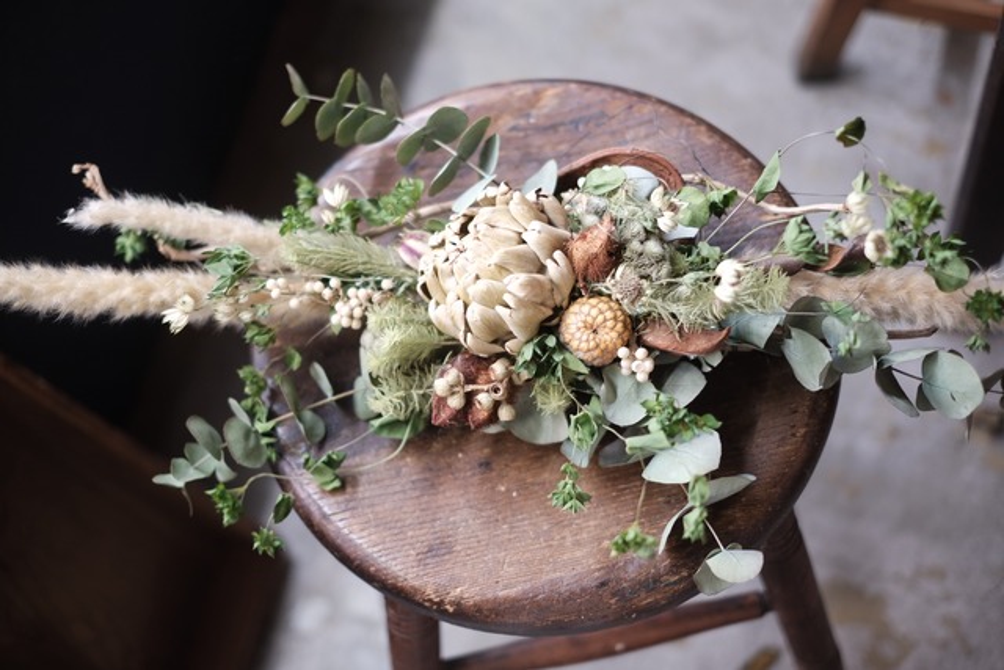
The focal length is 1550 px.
- Please compute the straight-line distance between the spot at x=85, y=482 and the dried pampas grass plume at x=899, y=297.
- 24.7 in
- Need depth of the dried seed pod at x=595, y=330 from the camera.
- 31.0 in
- Depth estimate for the dried grass sprig at x=181, y=223, please.
- 33.8 in
- The spot at x=85, y=482 or the spot at x=607, y=571, farther from camera?
- the spot at x=85, y=482
- For this image, determine the depth of the round stool seat at x=504, y=482.
- 34.0 in
